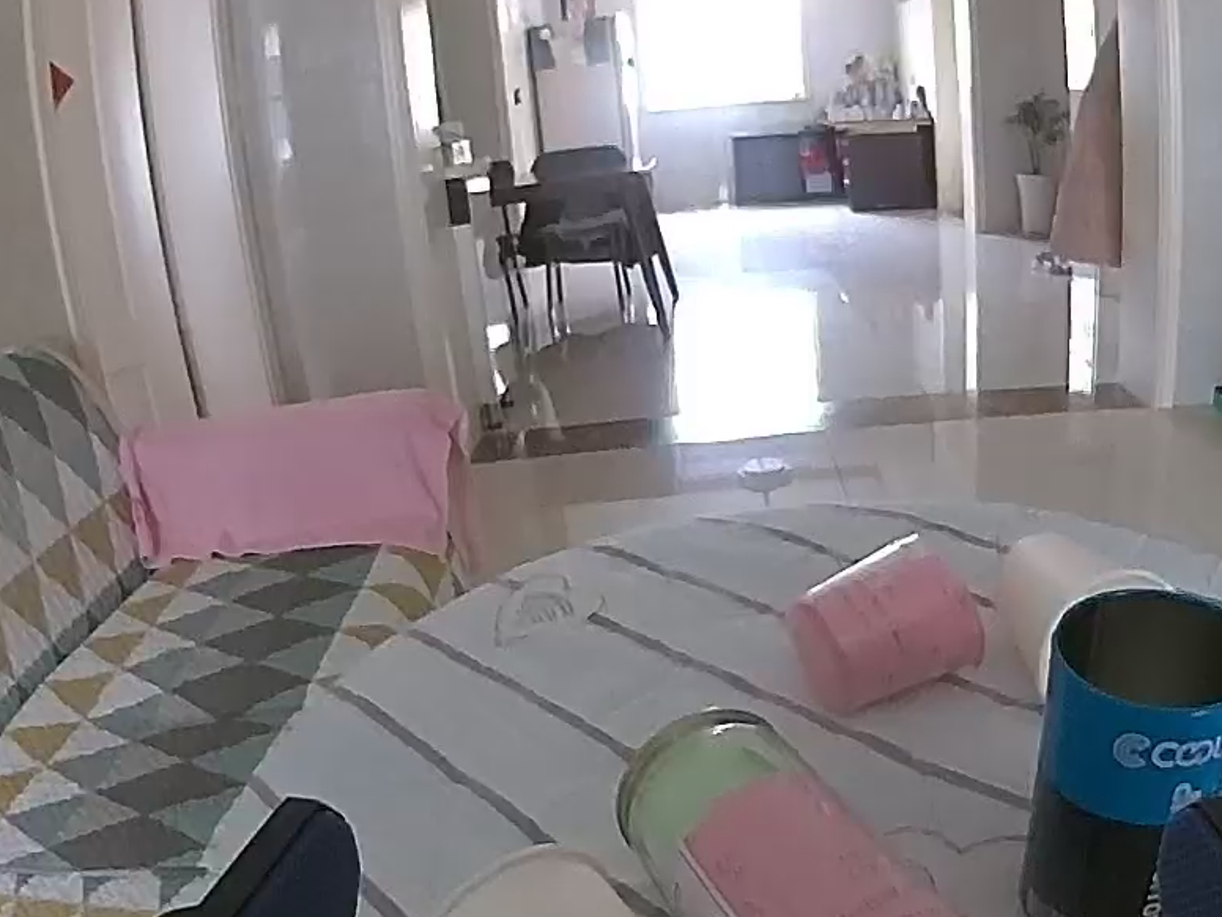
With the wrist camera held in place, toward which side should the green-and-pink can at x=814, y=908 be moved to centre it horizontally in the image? left
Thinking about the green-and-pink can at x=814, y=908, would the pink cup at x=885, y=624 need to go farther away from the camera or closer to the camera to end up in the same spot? closer
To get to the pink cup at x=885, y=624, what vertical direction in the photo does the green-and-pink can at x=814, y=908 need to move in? up
